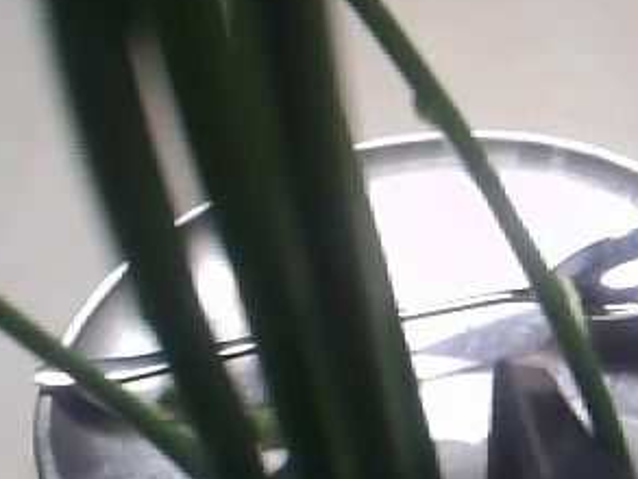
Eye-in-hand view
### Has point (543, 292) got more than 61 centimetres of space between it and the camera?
nope

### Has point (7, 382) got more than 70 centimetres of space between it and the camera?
nope

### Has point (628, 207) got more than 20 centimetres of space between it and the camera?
yep

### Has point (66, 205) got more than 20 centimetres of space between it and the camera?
yep

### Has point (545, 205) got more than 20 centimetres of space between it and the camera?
yep

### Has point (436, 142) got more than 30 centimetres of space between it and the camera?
yep

